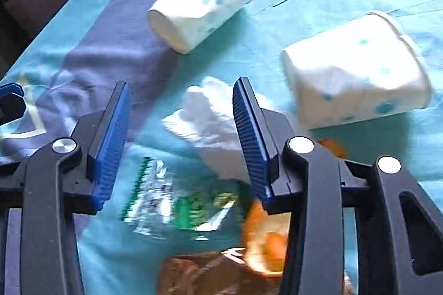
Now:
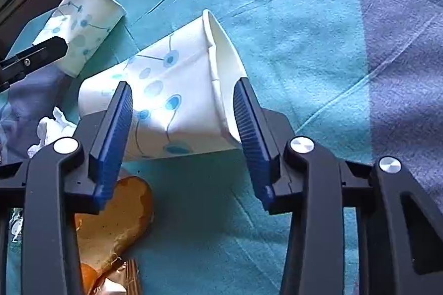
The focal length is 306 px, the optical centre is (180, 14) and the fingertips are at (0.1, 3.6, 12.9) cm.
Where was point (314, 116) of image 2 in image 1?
out of view
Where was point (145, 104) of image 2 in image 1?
[357, 71]
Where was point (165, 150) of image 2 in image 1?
[373, 111]
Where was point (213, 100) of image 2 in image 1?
[421, 72]
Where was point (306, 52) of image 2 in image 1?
[432, 55]
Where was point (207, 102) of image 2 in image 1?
[418, 73]
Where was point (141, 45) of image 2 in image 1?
[277, 33]
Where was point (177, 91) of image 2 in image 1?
[385, 64]
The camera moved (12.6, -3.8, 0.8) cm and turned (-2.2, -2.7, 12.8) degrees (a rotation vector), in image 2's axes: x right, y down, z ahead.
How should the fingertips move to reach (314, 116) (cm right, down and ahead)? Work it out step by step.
Same point in image 1: out of view, so can't triangulate
Depth ≈ 12.0 cm
Right of the camera ≈ 5.9 cm
Down from the camera ≈ 4.5 cm
Offset = (right, down, depth) - fingertips = (5.9, 4.5, 12.0) - (0.1, 3.6, 12.9) = (5.8, 0.9, -0.9) cm
Is that point where the fingertips would close? no
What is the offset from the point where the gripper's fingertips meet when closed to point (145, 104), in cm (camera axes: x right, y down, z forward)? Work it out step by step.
Same point in image 1: (357, 71)
Lens distortion: too large to triangulate
Depth ≈ 13.5 cm
Right of the camera = (x - centre x) · depth / focal length = (145 - 180) · 13.5 / 306 = -1.5 cm
Down from the camera = (y - centre y) · depth / focal length = (104 - 14) · 13.5 / 306 = 4.0 cm
Offset = (right, down, depth) - fingertips = (-1.5, 4.0, 13.5) - (0.1, 3.6, 12.9) = (-1.6, 0.4, 0.6) cm
Is that point where the fingertips would close? yes
